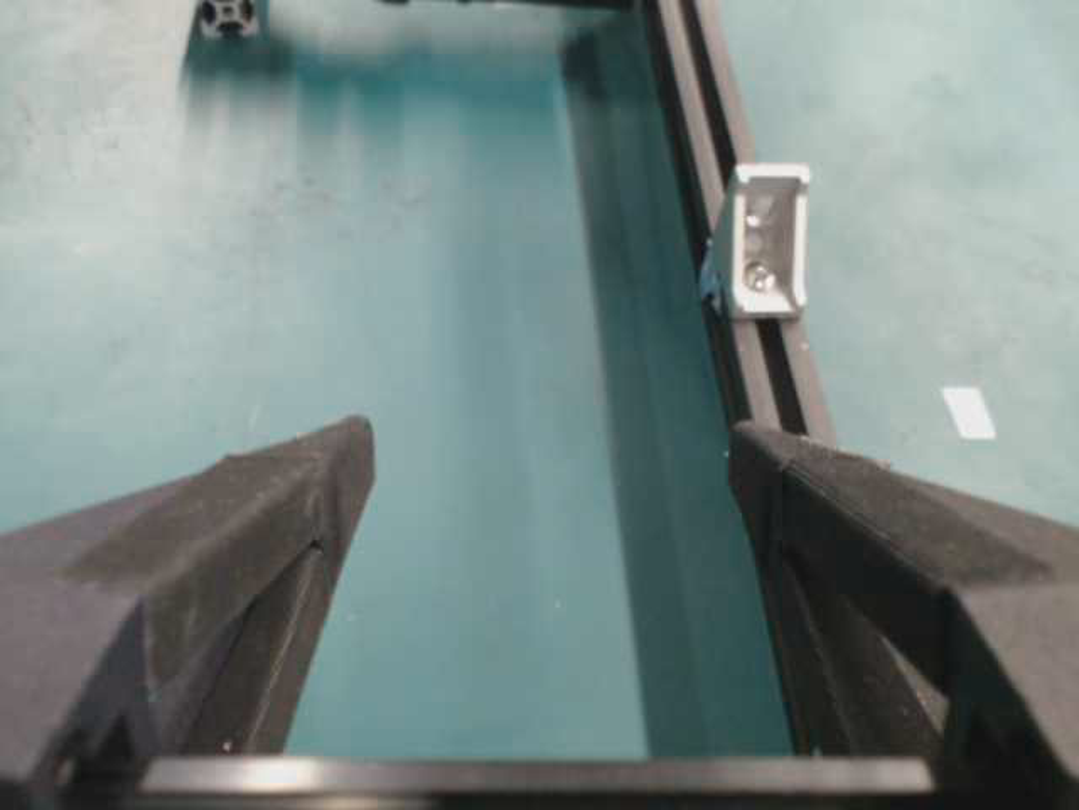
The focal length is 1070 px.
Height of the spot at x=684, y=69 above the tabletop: 2.8 centimeters
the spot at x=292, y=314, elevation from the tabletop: 0.0 centimeters
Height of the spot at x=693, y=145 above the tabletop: 3.1 centimeters
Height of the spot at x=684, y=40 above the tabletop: 2.7 centimeters
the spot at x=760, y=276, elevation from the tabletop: 3.9 centimeters
